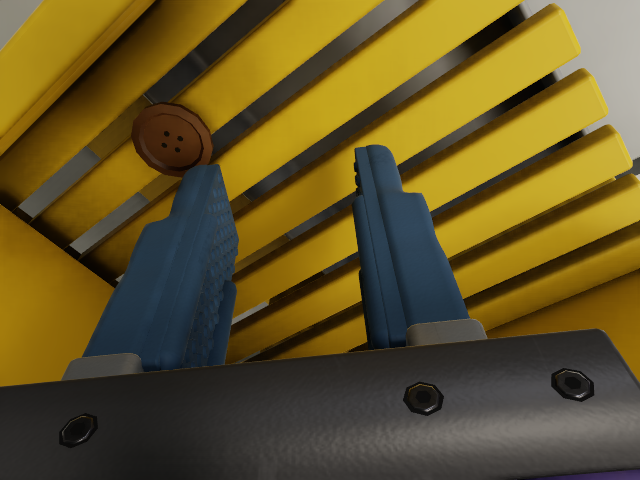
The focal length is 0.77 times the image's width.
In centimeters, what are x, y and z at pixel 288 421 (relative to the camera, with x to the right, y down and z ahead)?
(-0.4, 2.2, 6.0)

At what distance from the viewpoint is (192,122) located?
17.8 centimetres

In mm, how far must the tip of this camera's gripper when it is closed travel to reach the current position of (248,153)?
46

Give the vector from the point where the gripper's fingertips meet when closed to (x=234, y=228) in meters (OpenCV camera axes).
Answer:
(-0.018, 0.010, 0.000)

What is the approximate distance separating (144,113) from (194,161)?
0.024 m

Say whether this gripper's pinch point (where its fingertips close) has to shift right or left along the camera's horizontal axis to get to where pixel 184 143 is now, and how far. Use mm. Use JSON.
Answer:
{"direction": "left", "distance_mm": 42}

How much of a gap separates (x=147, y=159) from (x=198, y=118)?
28mm

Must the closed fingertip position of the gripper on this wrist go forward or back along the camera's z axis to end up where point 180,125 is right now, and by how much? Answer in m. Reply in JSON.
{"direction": "forward", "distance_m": 0.028}

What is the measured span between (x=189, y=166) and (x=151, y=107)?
25 mm

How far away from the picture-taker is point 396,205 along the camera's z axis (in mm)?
114

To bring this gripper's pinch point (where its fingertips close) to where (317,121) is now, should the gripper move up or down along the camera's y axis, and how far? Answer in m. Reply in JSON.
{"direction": "up", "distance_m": 0.029}

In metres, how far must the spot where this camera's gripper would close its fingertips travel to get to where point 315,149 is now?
0.193

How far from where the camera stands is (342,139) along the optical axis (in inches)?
13.14

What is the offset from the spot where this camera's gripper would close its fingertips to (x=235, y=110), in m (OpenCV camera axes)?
(-0.022, -0.033, 0.027)

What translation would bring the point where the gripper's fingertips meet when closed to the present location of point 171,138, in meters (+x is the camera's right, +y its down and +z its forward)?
(-0.047, -0.024, 0.031)

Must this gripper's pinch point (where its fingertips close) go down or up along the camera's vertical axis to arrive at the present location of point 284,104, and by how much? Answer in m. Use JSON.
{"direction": "up", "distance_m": 0.036}

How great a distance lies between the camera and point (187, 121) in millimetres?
178

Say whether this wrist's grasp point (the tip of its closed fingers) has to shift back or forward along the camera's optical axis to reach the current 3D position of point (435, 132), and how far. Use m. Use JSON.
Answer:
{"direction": "forward", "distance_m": 0.028}

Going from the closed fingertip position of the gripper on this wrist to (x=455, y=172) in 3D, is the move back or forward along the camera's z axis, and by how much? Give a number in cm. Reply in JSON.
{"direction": "forward", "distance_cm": 3.7}

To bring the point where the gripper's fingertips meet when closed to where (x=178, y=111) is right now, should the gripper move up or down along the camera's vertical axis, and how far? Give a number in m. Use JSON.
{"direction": "up", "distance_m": 0.032}
